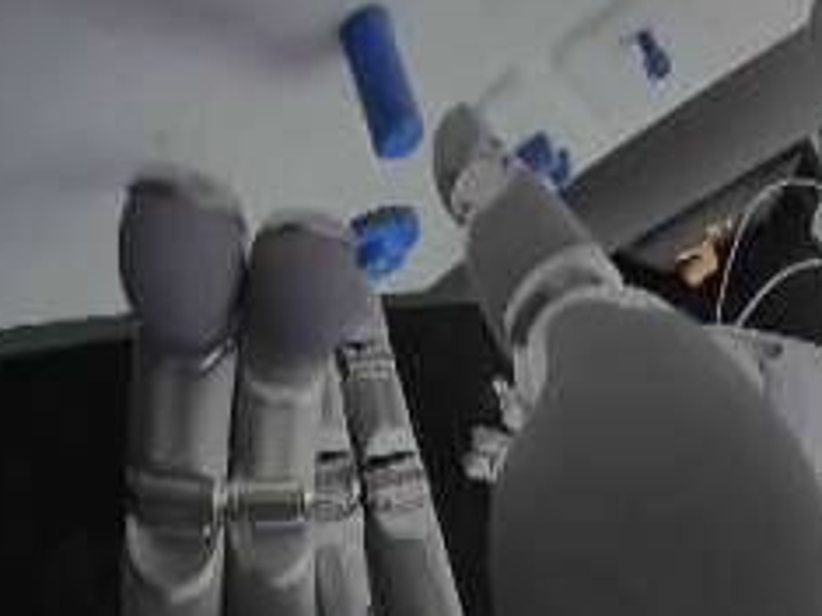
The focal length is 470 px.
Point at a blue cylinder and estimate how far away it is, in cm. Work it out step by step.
Location: (372, 47)
Endpoints: (360, 12), (405, 156)
Span in the image = √((405 - 360)² + (156 - 12)²) = 151 px
Physical span ≈ 4.4 cm
Depth = focal length × physical span / span in the image = 470 × 4.4 / 151 = 13.7 cm
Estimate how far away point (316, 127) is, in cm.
17.9
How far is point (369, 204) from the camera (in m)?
0.266
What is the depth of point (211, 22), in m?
0.110
